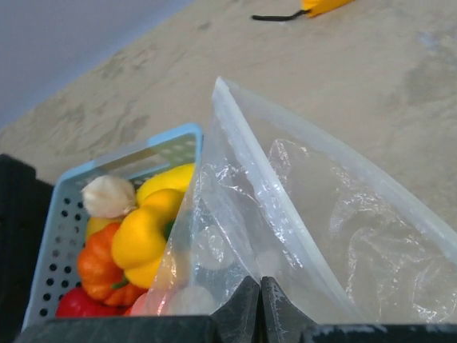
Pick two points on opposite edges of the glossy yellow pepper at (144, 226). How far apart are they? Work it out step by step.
True span ≈ 8.0 cm
Edge pixels: (127, 279), (157, 190)
Apparent span = √((157 − 127)² + (279 − 190)²) = 94 px
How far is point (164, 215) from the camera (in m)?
0.262
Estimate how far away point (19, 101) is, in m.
0.716
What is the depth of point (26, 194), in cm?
38.7
